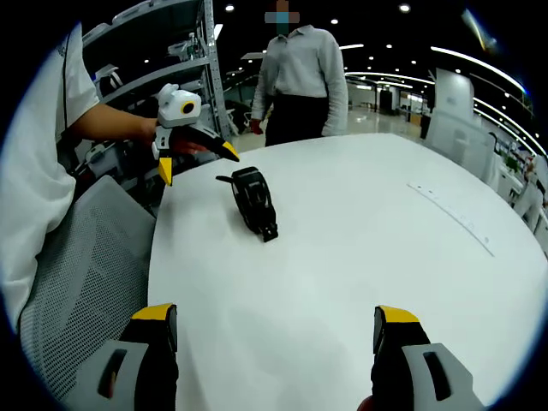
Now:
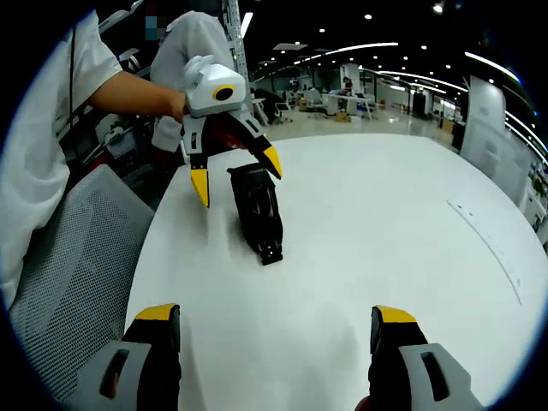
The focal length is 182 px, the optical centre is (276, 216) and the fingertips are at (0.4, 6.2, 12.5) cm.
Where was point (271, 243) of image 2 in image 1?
[267, 225]
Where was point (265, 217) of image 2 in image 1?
[263, 205]
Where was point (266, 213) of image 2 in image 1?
[263, 202]
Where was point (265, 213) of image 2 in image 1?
[263, 202]
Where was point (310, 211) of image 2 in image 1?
[293, 202]
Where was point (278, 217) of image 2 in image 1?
[271, 205]
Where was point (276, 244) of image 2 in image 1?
[272, 226]
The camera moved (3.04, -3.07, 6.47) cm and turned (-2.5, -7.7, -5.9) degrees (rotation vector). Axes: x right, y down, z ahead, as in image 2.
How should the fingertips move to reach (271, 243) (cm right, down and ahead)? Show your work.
Same point in image 1: (267, 225)
Lens distortion: small
With the camera's turn undone = (267, 225) rotated by (2.5, 7.7, 5.9) degrees = (291, 217)
Parallax in y = 217 - 243 = -26 px
Pixels from centre = 217 - 216 = 1 px
Depth = (focal length * move down - pixels from centre * move ahead) / parallax = (182 * (-3.07) - 1 * 6.47) / (-26) = (-558.74 - 6.47) / (-26) = -565.21 / (-26) = 21.7 cm
Right of the camera = (x - centre x) * depth / focal length = (271 - 276) * 21.7 / 182 = -0.6 cm
Down from the camera = (y - centre y) * depth / focal length = (243 - 216) * 21.7 / 182 = 3.2 cm
Offset = (right, down, depth) - fingertips = (-0.6, 3.2, 21.7) - (0.4, 6.2, 12.5) = (-1.0, -3.0, 9.2) cm
Would closing now pinch that exact spot? no
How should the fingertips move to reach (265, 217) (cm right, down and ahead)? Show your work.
Same point in image 1: (263, 205)
Lens distortion: small
With the camera's turn undone = (263, 205) rotated by (2.5, 7.7, 5.9) degrees = (289, 197)
Parallax in x = 289 - 265 = 24 px
Pixels from centre = 289 - 276 = 13 px
Depth = (focal length * move right - pixels from centre * move ahead) / parallax = (182 * 3.04 - 13 * 6.47) / 24 = (553.28 - 84.11) / 24 = 469.17 / 24 = 19.5 cm
Right of the camera = (x - centre x) * depth / focal length = (265 - 276) * 19.5 / 182 = -1.2 cm
Down from the camera = (y - centre y) * depth / focal length = (217 - 216) * 19.5 / 182 = 0.1 cm
Offset = (right, down, depth) - fingertips = (-1.2, 0.1, 19.5) - (0.4, 6.2, 12.5) = (-1.6, -6.1, 7.0) cm
Would closing now pinch that exact spot? no
